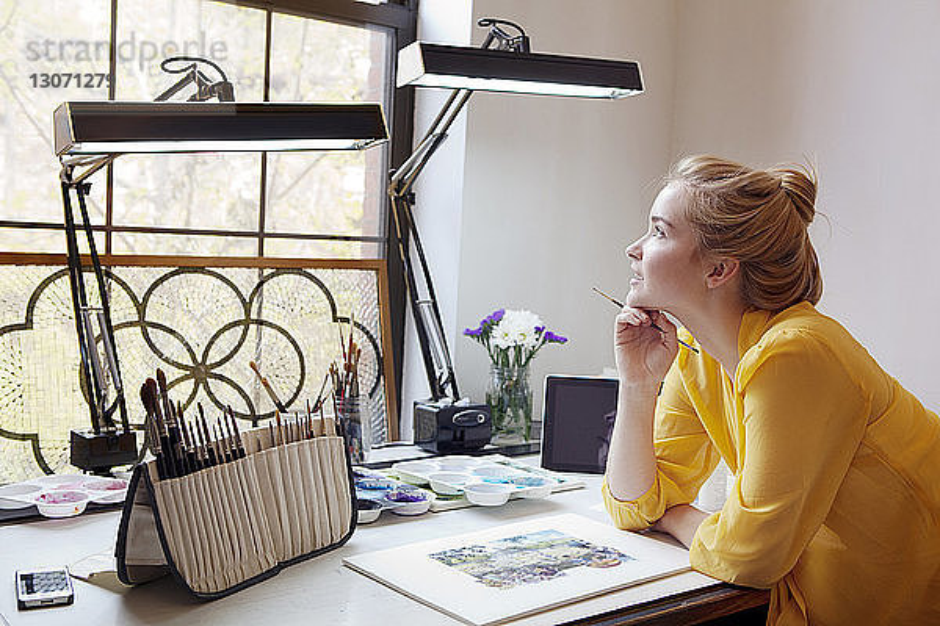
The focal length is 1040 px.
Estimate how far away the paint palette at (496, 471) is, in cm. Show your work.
Endpoints: (385, 471), (584, 484)
Actual span ≈ 33.1 cm
Span in pixels = √((584 - 385)² + (484 - 471)²) = 199 px
Distance = focal length · actual span / span in pixels = 1040 · 33.1 / 199 = 173.0 cm
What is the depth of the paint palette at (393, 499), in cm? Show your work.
Endpoints: (355, 496), (434, 496)
Actual span ≈ 11.9 cm
Span in pixels = 434 - 355 = 79 px
Distance = focal length · actual span / span in pixels = 1040 · 11.9 / 79 = 156.7 cm
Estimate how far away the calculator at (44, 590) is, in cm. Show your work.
Endpoints: (15, 589), (74, 589)
Actual span ≈ 6.6 cm
Span in pixels = 74 - 15 = 59 px
Distance = focal length · actual span / span in pixels = 1040 · 6.6 / 59 = 116.3 cm
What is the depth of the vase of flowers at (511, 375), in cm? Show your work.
Endpoints: (521, 309), (521, 441)
Actual span ≈ 26.6 cm
Span in pixels = 441 - 309 = 132 px
Distance = focal length · actual span / span in pixels = 1040 · 26.6 / 132 = 209.6 cm
